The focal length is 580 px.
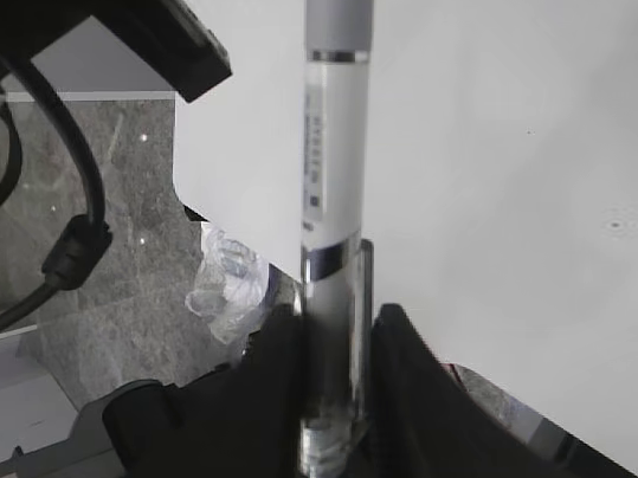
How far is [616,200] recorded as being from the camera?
33.9 centimetres

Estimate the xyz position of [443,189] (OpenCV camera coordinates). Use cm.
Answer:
(9.4, -3.7, 43.4)

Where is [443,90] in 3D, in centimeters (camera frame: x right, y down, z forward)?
(9.1, -10.8, 41.6)

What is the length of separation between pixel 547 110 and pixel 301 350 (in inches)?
12.31

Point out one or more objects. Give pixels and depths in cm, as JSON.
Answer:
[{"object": "pen", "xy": [334, 163], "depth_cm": 9.6}]

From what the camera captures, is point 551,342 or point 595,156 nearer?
point 595,156

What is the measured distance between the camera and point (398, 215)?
1.555 ft

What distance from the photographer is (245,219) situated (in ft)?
1.525

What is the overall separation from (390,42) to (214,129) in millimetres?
158

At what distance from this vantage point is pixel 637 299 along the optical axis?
343 millimetres

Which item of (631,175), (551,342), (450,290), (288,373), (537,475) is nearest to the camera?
(537,475)

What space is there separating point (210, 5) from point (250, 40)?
0.055 meters

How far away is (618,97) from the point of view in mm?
326

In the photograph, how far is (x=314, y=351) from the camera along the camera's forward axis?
0.347ft

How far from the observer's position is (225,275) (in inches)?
36.95

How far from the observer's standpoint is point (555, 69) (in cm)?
35.0

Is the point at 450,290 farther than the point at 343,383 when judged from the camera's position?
Yes

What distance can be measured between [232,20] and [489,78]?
0.203m
